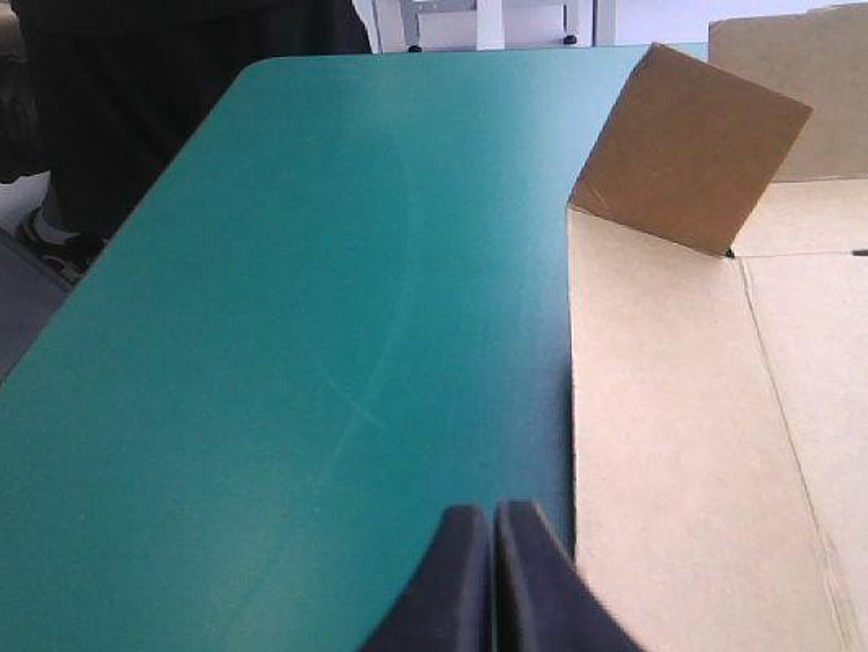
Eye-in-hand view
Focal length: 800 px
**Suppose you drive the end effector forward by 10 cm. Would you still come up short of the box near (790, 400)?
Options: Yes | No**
Yes

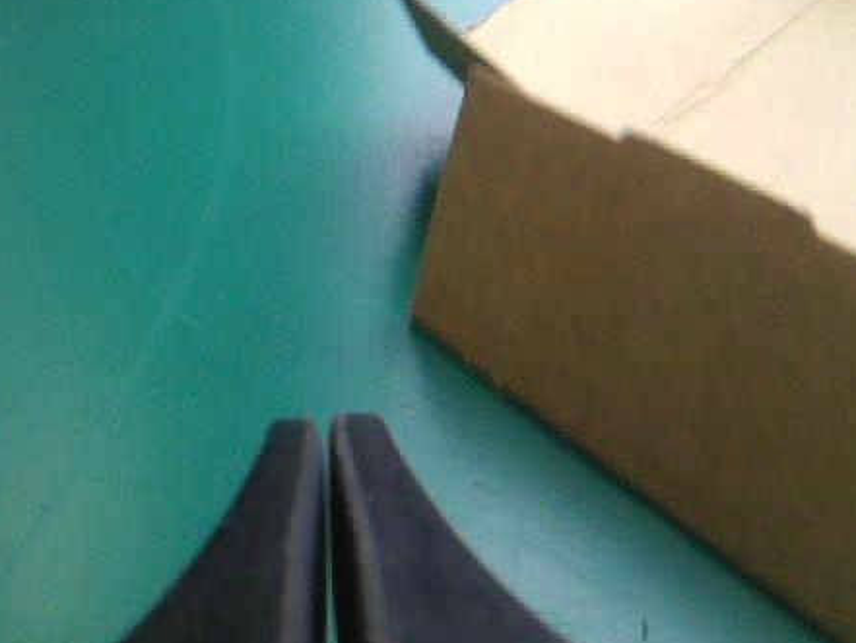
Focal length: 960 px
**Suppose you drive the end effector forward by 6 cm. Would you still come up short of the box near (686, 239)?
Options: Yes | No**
Yes

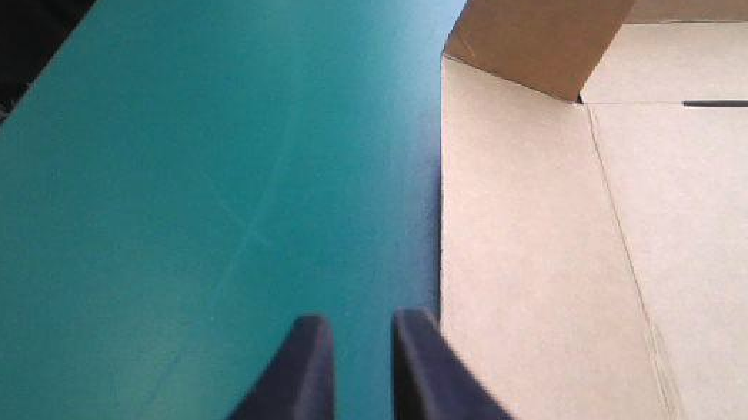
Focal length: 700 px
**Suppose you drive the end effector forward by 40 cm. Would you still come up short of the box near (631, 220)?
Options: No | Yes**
No

